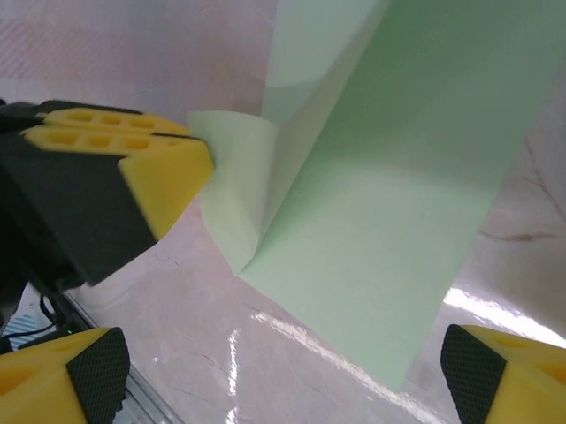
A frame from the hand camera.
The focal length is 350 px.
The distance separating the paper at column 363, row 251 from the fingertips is 55 millimetres.
